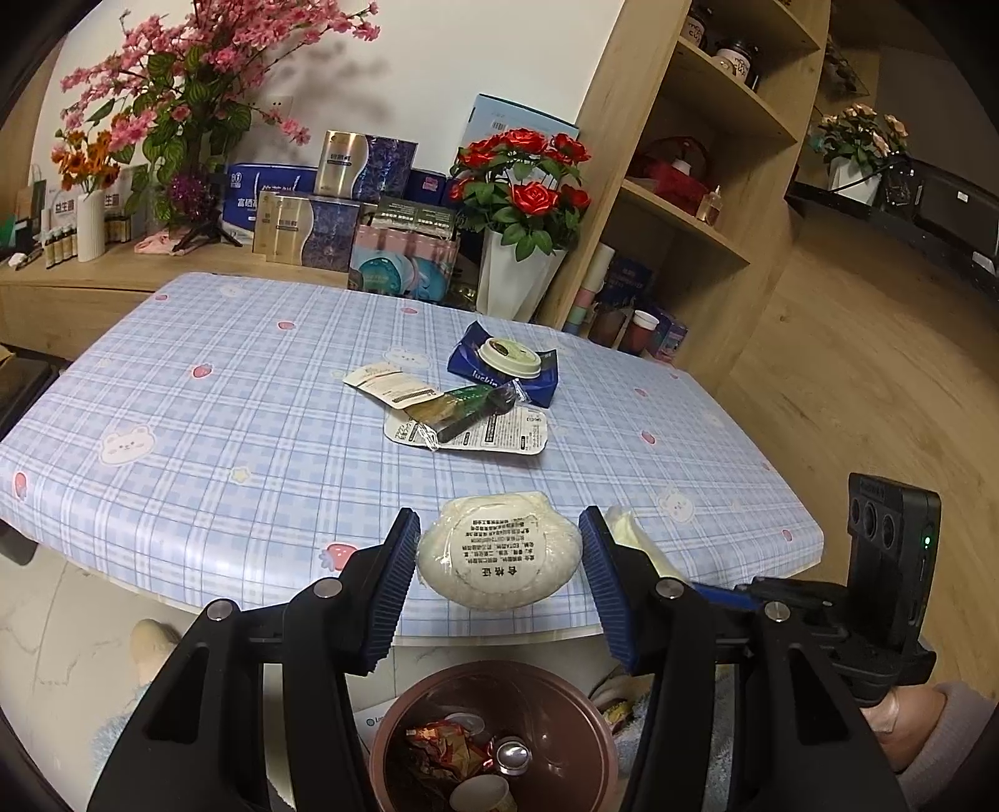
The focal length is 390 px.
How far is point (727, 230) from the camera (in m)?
0.807
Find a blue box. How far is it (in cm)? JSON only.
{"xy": [248, 178], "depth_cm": 68.9}
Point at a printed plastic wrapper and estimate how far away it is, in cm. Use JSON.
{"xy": [504, 551], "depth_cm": 10.6}
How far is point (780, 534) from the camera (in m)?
0.459
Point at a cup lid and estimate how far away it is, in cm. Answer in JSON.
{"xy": [507, 356], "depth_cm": 50.4}
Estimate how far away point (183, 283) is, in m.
0.497
